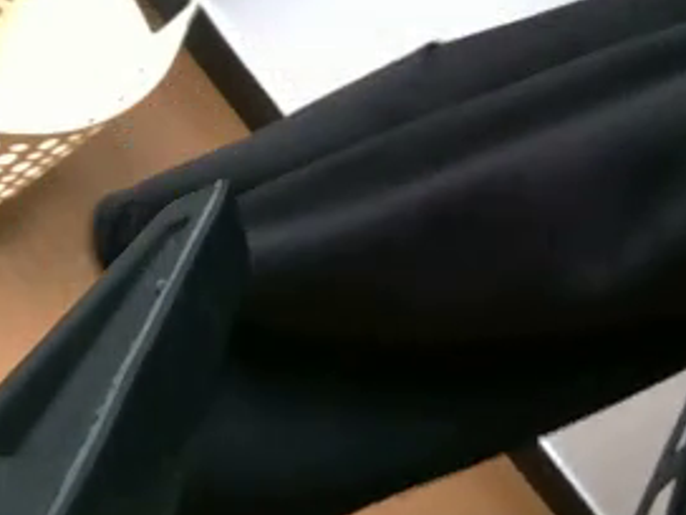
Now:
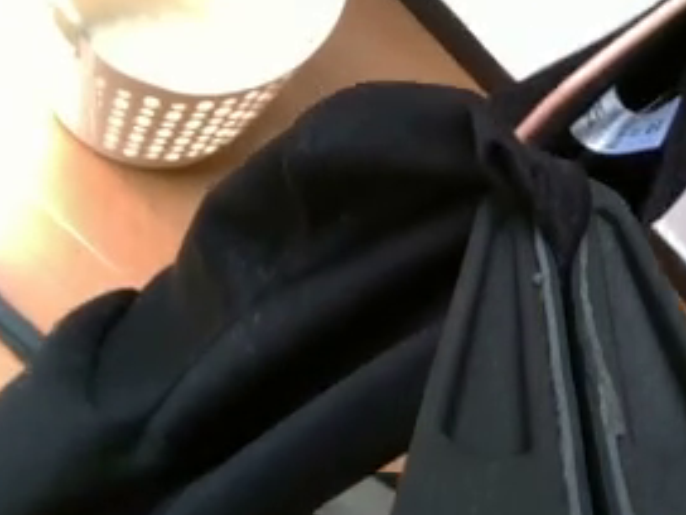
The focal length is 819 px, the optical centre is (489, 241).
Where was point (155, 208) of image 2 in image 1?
out of view
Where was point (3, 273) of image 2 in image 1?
out of view
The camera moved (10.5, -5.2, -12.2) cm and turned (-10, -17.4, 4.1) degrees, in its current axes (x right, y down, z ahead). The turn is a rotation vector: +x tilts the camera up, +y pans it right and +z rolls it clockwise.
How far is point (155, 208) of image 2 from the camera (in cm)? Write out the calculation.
Same point in image 1: out of view, so can't triangulate
Depth by eye ~ 127.3 cm
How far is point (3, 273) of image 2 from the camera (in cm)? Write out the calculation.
Same point in image 1: out of view, so can't triangulate
Depth by eye ~ 112.9 cm
